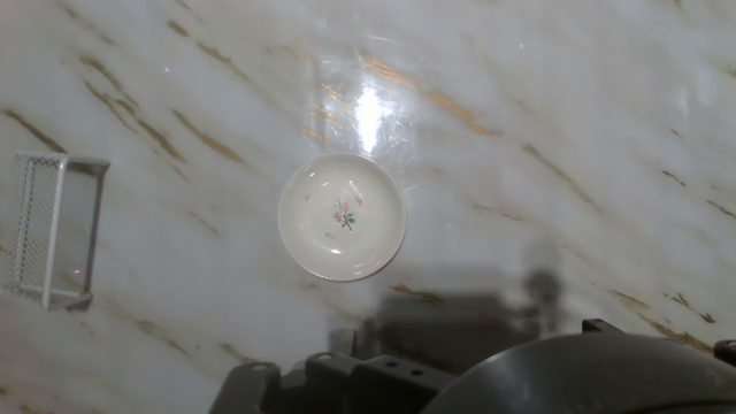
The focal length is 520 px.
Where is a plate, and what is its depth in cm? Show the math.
Pixel: (340, 205)
Edge pixels: (278, 216), (405, 216)
Size in pixels = 405 − 278 = 127 px
True size ≈ 10.4 cm
Depth = focal length × true size ÷ size in pixels = 520 × 10.4 ÷ 127 = 42.6 cm
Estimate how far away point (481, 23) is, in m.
0.42
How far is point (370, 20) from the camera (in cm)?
42.5
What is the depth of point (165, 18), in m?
0.42
